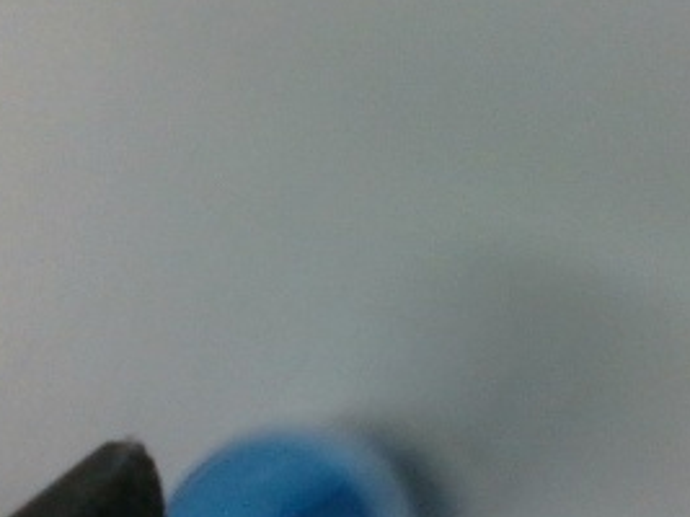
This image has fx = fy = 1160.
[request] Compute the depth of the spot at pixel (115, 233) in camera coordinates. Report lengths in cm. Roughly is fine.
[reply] Roughly 43cm.
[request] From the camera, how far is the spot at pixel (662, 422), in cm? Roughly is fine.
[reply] Roughly 37cm.
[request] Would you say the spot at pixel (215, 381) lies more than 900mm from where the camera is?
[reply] No.
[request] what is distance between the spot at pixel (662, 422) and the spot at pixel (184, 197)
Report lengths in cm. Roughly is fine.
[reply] Roughly 19cm.
